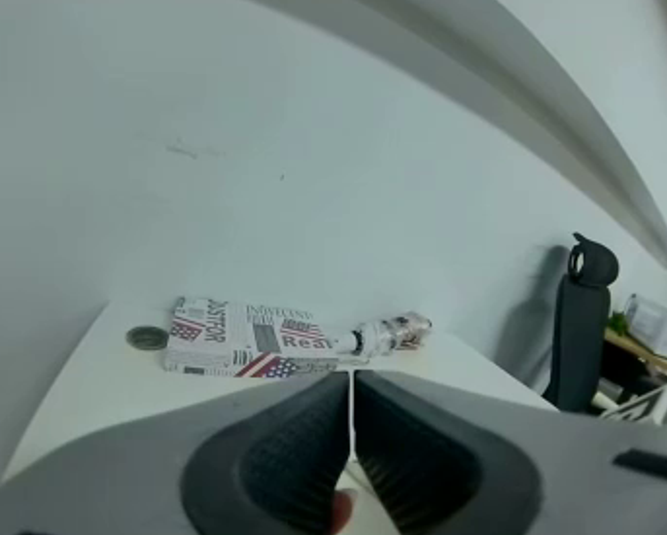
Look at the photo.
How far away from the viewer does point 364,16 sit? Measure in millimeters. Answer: around 446 millimeters
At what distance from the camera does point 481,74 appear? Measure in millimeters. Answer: around 581 millimeters
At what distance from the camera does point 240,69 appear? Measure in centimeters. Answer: around 41.2 centimeters
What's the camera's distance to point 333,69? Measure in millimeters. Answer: around 465 millimeters
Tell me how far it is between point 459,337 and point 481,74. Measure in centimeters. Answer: around 72.8 centimeters
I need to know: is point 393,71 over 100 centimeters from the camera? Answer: no
